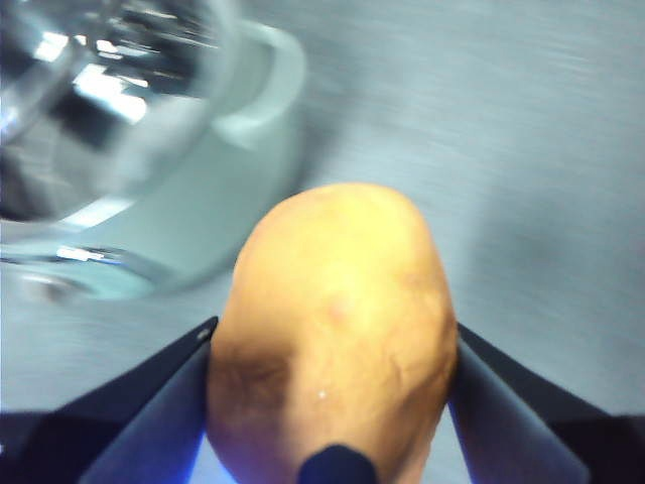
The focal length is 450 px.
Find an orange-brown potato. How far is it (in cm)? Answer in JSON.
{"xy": [335, 342], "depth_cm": 8.7}
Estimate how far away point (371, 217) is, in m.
0.105
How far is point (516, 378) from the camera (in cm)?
8.4
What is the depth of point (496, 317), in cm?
30.9
